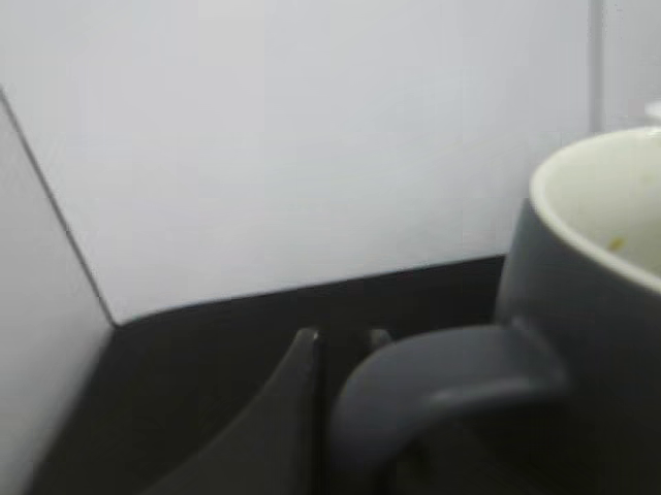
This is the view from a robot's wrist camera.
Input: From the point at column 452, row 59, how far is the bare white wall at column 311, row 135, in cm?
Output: 10.8cm
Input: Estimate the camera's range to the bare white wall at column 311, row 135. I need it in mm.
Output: 363mm
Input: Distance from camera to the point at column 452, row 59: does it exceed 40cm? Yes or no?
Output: No
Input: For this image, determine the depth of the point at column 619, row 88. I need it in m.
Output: 0.336m
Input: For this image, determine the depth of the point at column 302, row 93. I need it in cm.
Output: 34.8cm
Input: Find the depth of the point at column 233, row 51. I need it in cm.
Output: 33.4cm
